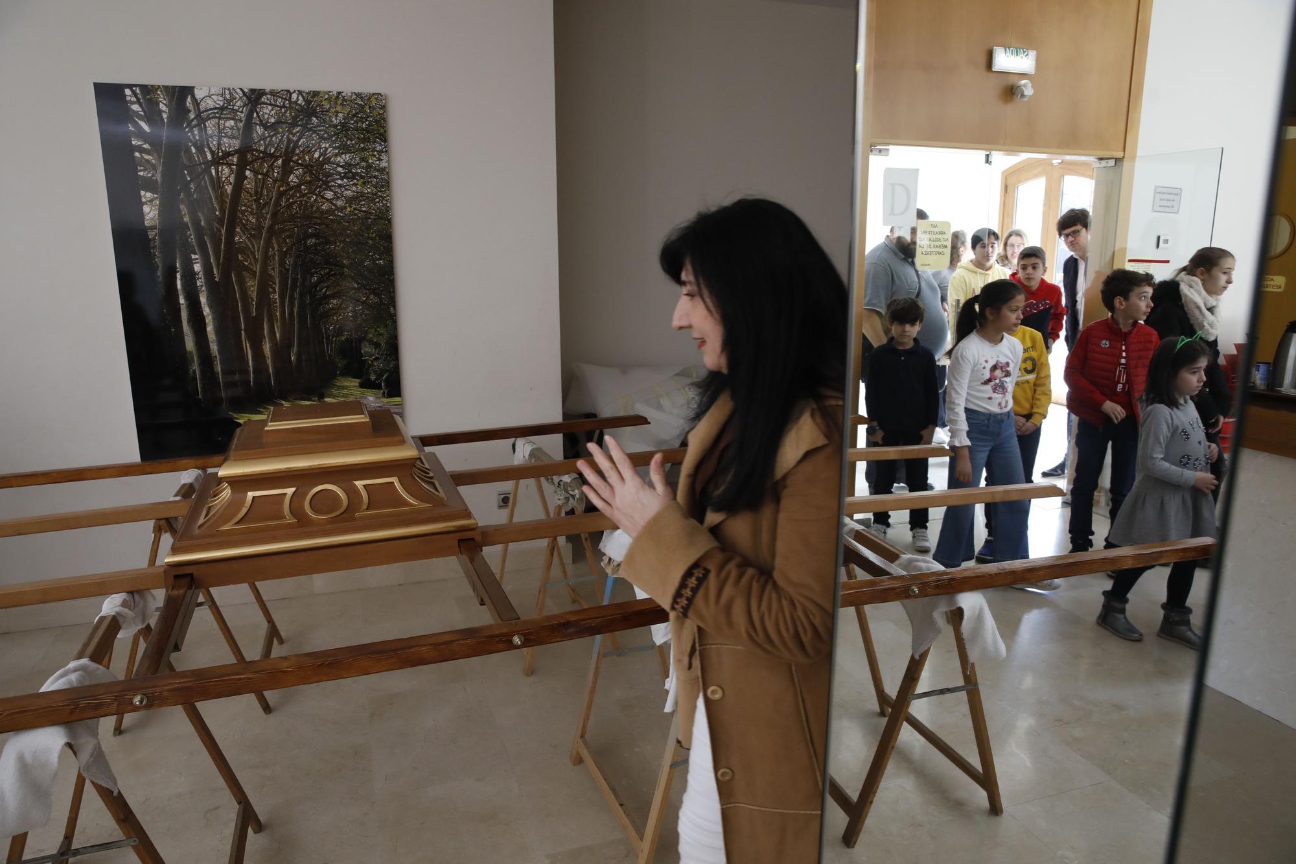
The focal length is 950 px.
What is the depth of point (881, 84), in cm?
190.0
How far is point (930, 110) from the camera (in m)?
1.94
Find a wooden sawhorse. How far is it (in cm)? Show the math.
Pixel: (903, 708)
Opposite edges: (854, 846), (890, 545)
Size in the image = √((890 - 854)² + (846 - 545)²) = 303 px
Actual size ≈ 78.7 cm
Distance = focal length × actual size / size in the image = 950 × 78.7 / 303 = 246.7 cm
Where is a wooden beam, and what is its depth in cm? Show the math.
Pixel: (1020, 571)
Opposite edges: (841, 594), (1212, 545)
Size in the image = √((1212 - 841)² + (594 - 545)²) = 374 px
Actual size ≈ 84.1 cm
Distance = focal length × actual size / size in the image = 950 × 84.1 / 374 = 213.6 cm
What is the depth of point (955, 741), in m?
2.36
